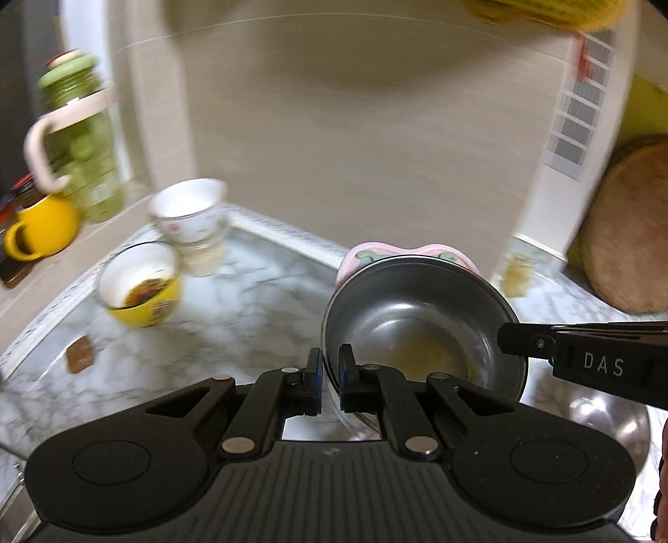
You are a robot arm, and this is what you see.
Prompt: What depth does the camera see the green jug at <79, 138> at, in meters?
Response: 0.277 meters

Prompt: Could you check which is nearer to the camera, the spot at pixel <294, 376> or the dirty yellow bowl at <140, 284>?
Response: The spot at pixel <294, 376>

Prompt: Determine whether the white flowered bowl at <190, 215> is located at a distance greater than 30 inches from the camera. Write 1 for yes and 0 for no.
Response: 0

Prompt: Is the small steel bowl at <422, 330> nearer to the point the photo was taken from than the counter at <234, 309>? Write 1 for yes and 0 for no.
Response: 1

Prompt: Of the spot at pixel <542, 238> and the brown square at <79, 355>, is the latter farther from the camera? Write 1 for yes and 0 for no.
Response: 0

